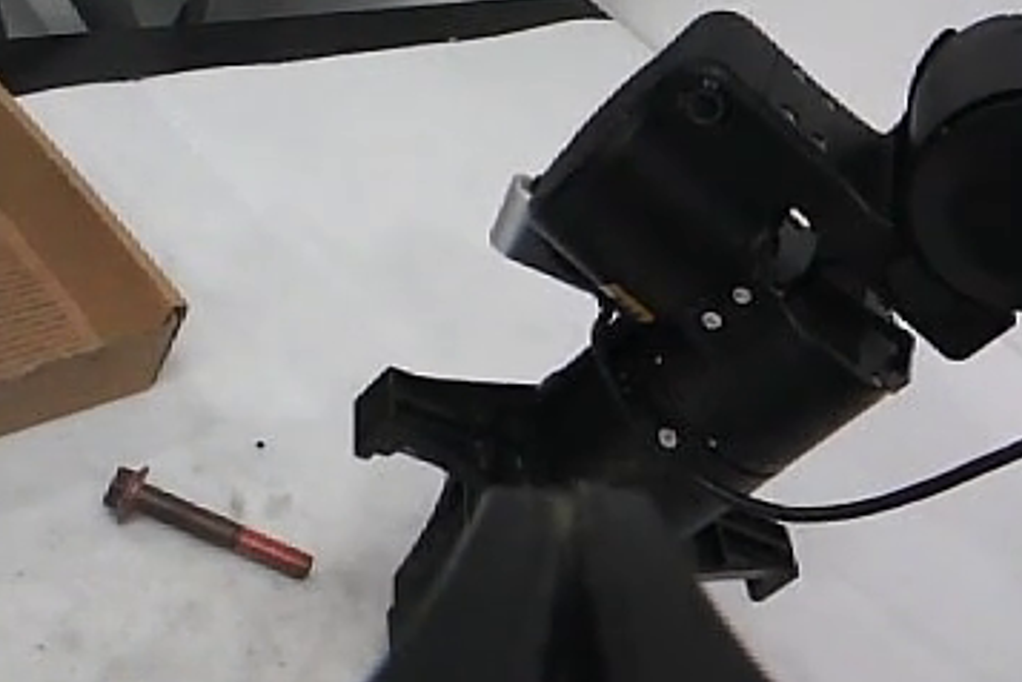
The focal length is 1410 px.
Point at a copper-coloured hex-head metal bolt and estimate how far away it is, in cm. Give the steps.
Position in the image: (130, 500)
Opposite edges: (113, 485), (303, 580)
Size in the image = sqrt((303 - 113)**2 + (580 - 485)**2) = 212 px
Actual size ~ 7.3 cm
Distance from the camera = focal length * actual size / size in the image = 1410 * 7.3 / 212 = 48.6 cm
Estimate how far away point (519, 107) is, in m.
0.83
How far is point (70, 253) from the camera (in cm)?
55.7
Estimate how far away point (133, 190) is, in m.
0.63
